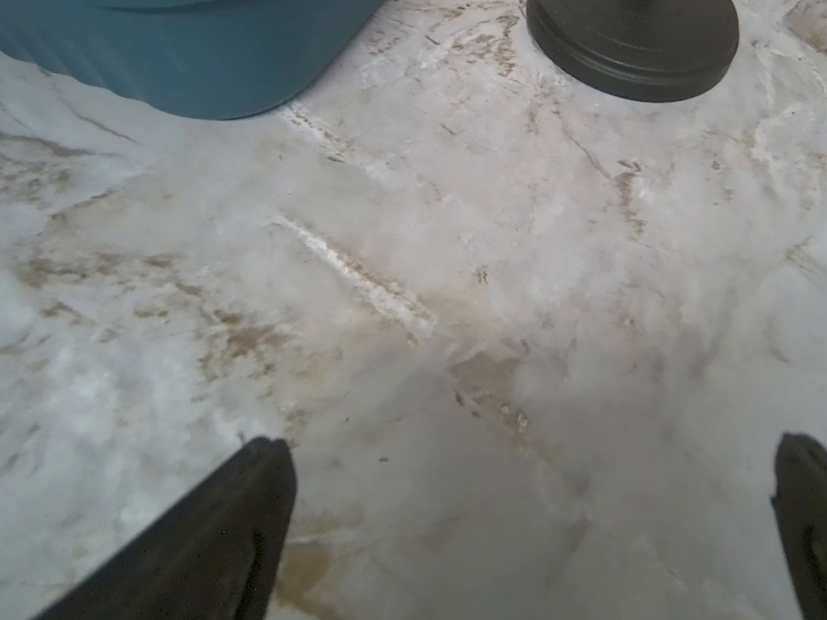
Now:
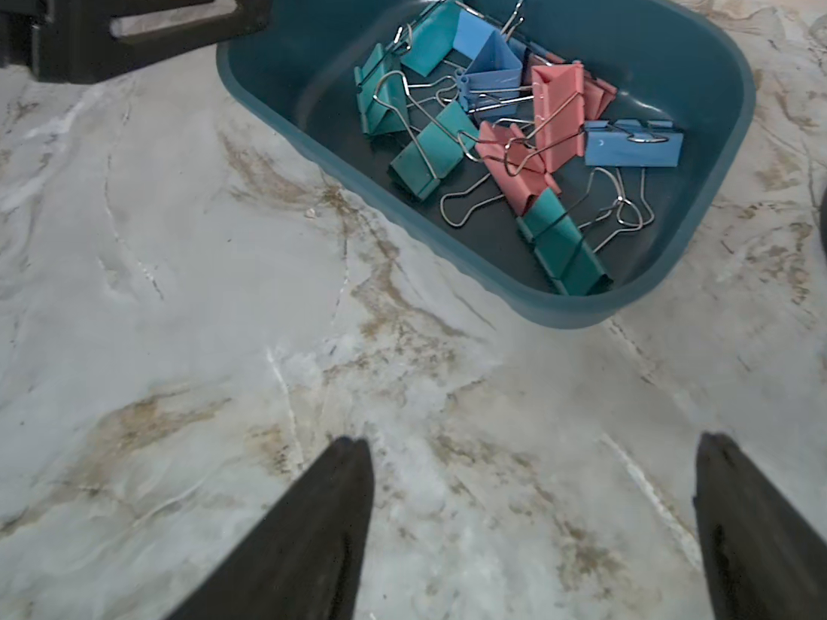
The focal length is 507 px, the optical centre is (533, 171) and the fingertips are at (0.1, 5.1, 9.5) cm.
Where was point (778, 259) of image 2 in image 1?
[485, 44]
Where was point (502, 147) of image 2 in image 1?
out of view
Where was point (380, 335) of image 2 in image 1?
out of view
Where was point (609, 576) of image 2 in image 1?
[272, 351]
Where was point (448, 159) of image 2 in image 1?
out of view
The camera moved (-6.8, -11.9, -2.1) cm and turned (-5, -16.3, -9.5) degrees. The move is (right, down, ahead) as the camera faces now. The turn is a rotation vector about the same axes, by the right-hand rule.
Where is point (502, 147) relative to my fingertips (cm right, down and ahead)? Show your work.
Same point in image 1: out of view, so can't triangulate
Depth by eye ≈ 26.6 cm
Right of the camera = (x - centre x) × depth / focal length = (502 - 533) × 26.6 / 507 = -1.6 cm
Down from the camera = (y - centre y) × depth / focal length = (147 - 171) × 26.6 / 507 = -1.3 cm
Offset = (right, down, depth) - fingertips = (-1.6, -1.3, 26.6) - (0.1, 5.1, 9.5) = (-1.7, -6.4, 17.1) cm
If I closed now, would that point be between the fingertips? no
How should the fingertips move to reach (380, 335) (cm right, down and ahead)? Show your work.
Same point in image 1: out of view, so can't triangulate
Depth by eye ≈ 24.1 cm
Right of the camera ≈ -7.3 cm
Down from the camera ≈ 7.3 cm
Offset = (right, down, depth) - fingertips = (-7.3, 7.3, 24.1) - (0.1, 5.1, 9.5) = (-7.4, 2.2, 14.6) cm
If I closed now, would that point be between the fingertips? no
